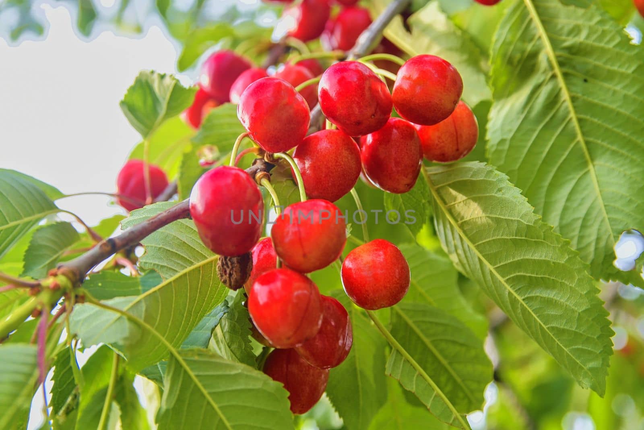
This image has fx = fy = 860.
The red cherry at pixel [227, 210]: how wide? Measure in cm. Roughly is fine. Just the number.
2
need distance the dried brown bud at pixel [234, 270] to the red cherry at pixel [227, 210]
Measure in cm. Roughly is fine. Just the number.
2
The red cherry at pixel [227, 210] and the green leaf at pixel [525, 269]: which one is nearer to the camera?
red cherry
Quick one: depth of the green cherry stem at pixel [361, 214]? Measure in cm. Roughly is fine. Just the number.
26
